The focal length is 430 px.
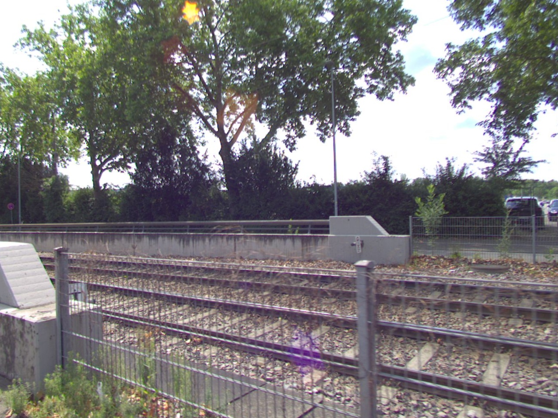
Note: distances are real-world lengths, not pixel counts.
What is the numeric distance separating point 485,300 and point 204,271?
747 cm

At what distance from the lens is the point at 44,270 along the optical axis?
42.7 ft

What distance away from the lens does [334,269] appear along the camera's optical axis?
1133 cm

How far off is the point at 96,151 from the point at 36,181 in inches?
675

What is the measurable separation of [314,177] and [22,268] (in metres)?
14.8

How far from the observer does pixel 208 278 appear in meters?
11.1

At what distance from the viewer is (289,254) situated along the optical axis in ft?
41.4

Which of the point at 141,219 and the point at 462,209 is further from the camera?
the point at 141,219

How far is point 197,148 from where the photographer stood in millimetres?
31341

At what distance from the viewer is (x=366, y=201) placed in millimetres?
21970

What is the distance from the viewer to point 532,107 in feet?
59.6

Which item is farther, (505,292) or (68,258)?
(68,258)

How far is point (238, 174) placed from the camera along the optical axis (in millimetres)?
25697

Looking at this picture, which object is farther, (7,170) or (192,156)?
(7,170)

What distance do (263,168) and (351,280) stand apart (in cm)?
1623

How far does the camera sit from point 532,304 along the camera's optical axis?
24.3 feet

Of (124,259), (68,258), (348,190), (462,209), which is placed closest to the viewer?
(124,259)

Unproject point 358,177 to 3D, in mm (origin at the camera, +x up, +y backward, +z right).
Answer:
(1556, -22464, 3934)

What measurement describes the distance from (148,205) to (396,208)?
1735 centimetres

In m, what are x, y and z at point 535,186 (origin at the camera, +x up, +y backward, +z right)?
(0.87, -19.17, 10.39)

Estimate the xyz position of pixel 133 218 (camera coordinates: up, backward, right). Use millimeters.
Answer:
(-710, -31418, -11011)

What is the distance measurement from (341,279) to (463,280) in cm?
249

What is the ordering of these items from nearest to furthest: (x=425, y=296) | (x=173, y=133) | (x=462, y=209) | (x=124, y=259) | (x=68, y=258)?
(x=425, y=296) < (x=124, y=259) < (x=68, y=258) < (x=462, y=209) < (x=173, y=133)
